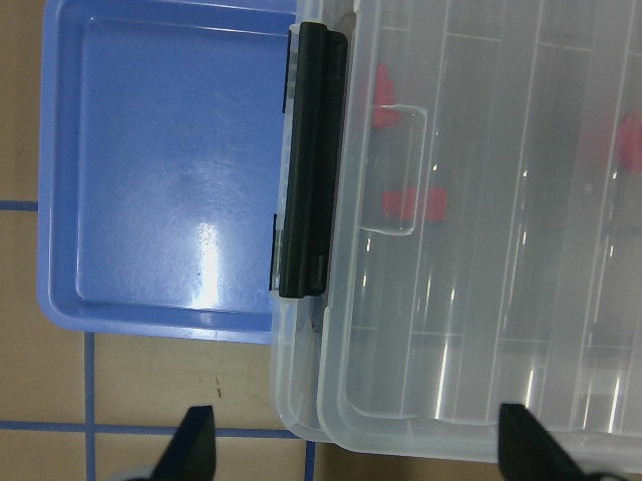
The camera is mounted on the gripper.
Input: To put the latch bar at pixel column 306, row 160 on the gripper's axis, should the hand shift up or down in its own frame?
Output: Up
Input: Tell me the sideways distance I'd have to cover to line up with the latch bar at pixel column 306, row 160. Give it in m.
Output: Left: 0.024 metres
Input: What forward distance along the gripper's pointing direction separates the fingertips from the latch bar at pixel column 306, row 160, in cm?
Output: 15.1 centimetres
